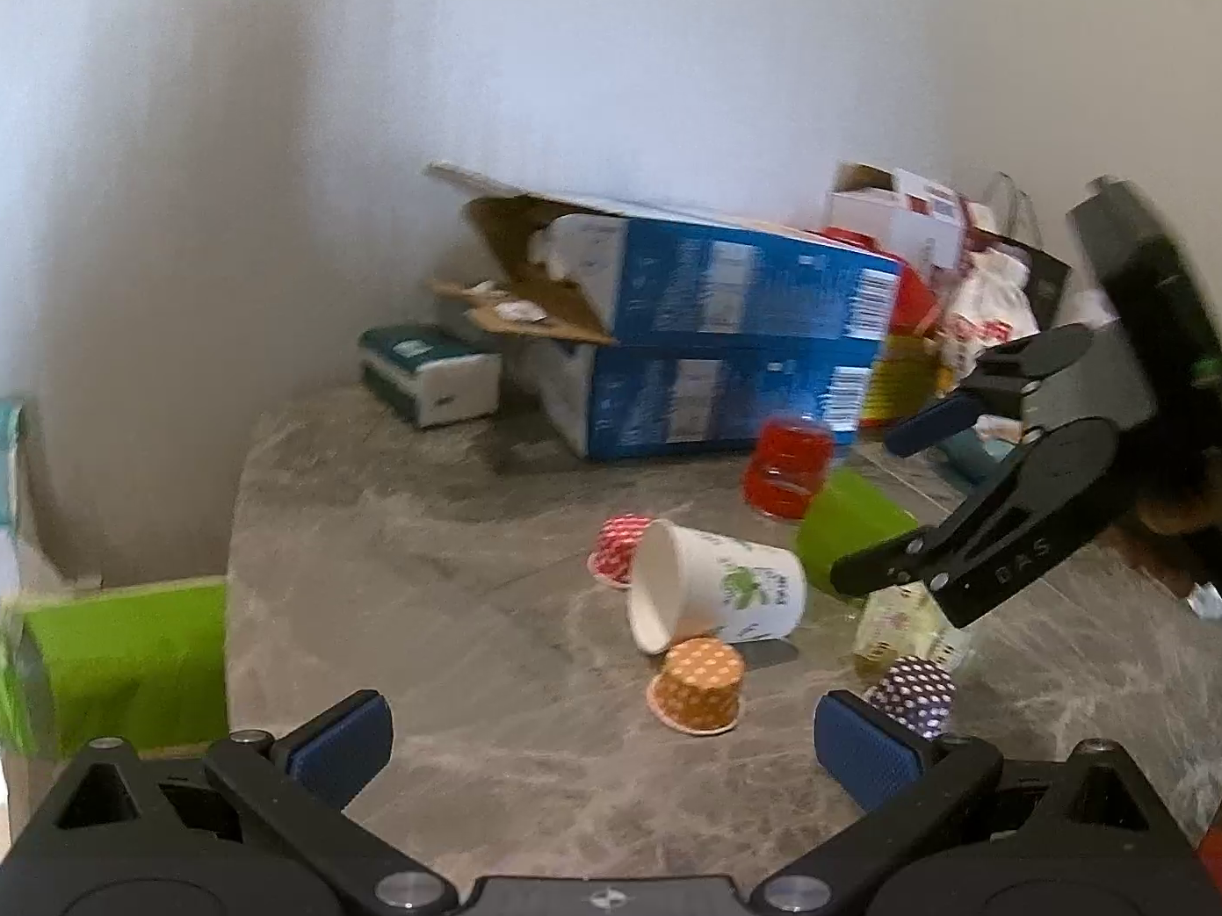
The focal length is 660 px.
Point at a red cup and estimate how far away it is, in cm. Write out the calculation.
Position in the image: (787, 469)
Endpoints: (769, 517), (806, 418)
Size in pixels = √((806 - 769)² + (517 - 418)²) = 106 px
Actual size ≈ 8.2 cm
Distance from the camera = focal length · actual size / size in pixels = 660 · 8.2 / 106 = 51.1 cm
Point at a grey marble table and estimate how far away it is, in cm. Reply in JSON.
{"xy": [427, 557], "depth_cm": 41.1}
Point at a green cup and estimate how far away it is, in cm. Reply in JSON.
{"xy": [853, 530], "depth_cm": 39.0}
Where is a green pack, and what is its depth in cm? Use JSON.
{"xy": [111, 662], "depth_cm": 30.7}
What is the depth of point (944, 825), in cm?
7.0
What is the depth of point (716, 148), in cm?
69.4
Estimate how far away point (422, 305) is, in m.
0.655
